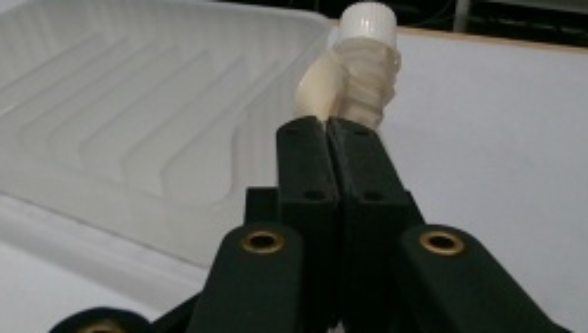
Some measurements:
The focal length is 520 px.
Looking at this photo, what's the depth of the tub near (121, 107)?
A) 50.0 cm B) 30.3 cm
B) 30.3 cm
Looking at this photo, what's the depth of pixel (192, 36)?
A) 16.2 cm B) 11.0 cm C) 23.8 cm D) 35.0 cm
D) 35.0 cm
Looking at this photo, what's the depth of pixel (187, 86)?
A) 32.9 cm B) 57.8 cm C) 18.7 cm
A) 32.9 cm
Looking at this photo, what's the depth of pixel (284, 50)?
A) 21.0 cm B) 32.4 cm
B) 32.4 cm
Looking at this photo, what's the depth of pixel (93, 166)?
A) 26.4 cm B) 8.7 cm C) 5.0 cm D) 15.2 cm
A) 26.4 cm
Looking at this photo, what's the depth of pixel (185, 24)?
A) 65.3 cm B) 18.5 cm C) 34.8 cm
C) 34.8 cm
